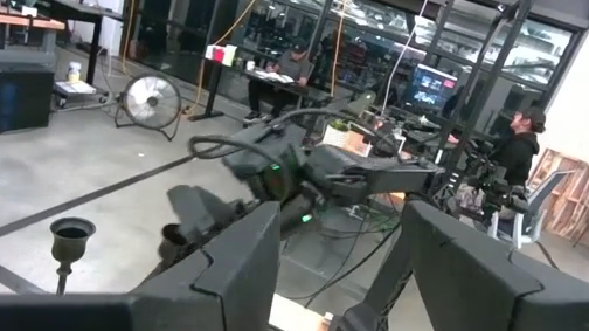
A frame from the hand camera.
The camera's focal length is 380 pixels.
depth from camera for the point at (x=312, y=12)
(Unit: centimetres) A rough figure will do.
456
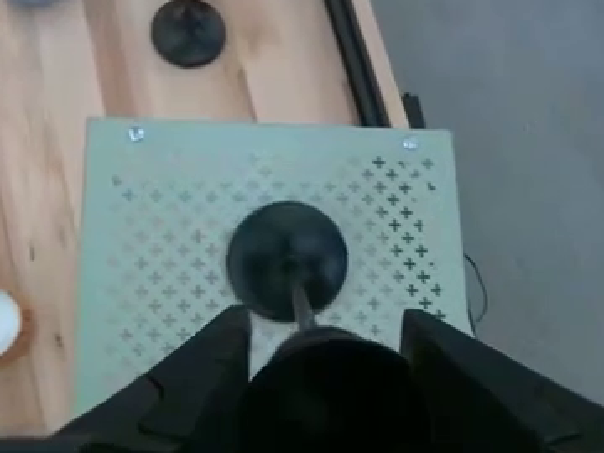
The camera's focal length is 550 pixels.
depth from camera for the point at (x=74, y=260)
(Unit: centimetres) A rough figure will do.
45
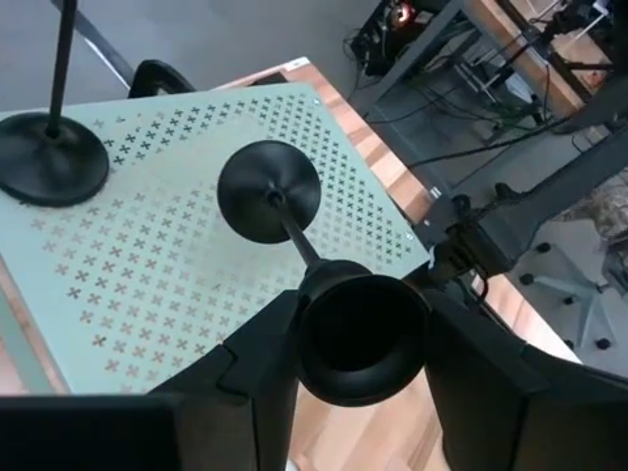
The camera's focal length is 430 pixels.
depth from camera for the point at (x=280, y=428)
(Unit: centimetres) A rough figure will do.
8
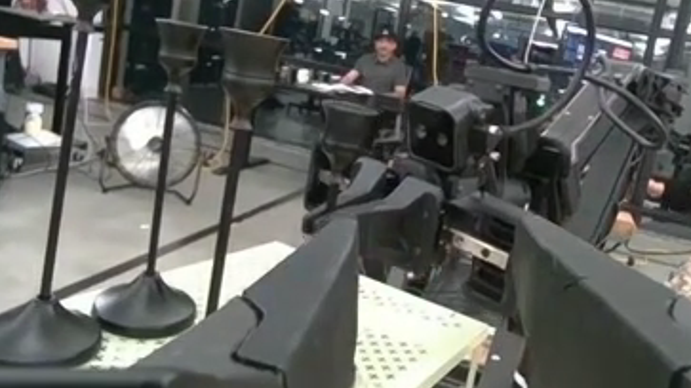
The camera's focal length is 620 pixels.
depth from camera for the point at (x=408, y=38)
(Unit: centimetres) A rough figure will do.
471
